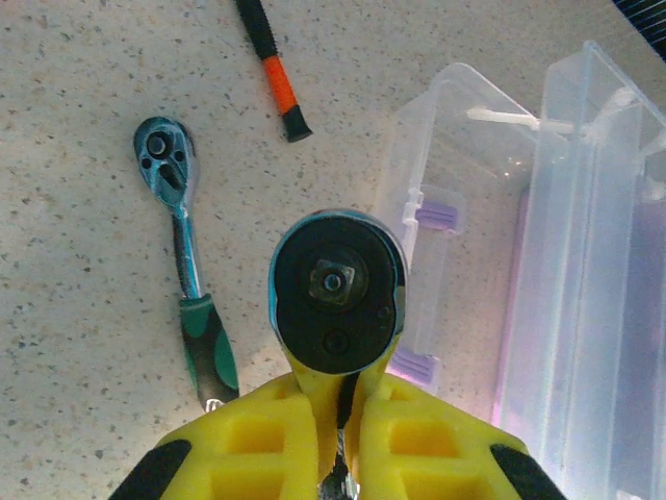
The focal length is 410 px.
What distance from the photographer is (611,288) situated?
0.676ft

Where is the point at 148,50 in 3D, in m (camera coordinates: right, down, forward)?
(-0.094, -0.101, 0.204)

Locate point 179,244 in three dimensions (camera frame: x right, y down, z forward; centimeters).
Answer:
(-7.5, -0.2, 19.7)

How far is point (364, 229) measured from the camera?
0.07 metres

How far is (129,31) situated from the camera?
0.655 feet

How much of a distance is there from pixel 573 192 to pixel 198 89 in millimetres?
192

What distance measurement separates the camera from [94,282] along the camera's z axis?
188mm

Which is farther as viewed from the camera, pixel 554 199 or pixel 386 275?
pixel 554 199

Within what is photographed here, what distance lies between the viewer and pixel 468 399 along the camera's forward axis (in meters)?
0.33

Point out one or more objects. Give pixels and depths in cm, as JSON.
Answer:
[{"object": "thin black-and-orange screwdriver", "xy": [273, 69], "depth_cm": 23.2}, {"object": "green-handled ratchet", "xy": [196, 313], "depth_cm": 19.3}, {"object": "black-and-red-handled ratchet", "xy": [335, 297], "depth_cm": 7.6}]

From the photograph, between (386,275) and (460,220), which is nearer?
(386,275)

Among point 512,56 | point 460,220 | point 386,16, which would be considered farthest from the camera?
point 512,56

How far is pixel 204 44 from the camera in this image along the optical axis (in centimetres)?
22.0

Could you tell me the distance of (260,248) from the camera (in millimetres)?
233

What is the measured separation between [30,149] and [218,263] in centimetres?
9.8

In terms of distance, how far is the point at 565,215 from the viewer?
173 mm

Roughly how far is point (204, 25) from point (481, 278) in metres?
0.27

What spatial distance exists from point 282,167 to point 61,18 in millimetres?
125
